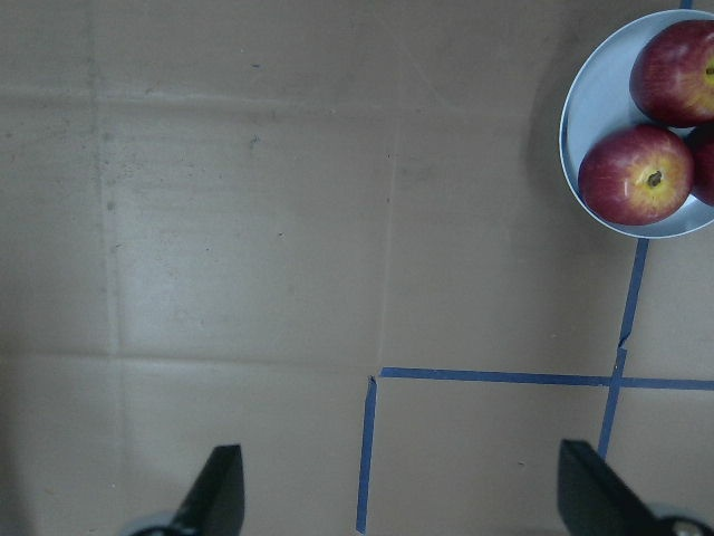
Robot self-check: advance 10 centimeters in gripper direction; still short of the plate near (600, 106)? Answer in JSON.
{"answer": true}
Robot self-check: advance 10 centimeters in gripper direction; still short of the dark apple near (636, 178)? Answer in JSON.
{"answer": true}
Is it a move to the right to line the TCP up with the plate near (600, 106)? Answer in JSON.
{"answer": true}
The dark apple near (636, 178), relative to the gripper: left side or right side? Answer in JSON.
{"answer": "right"}
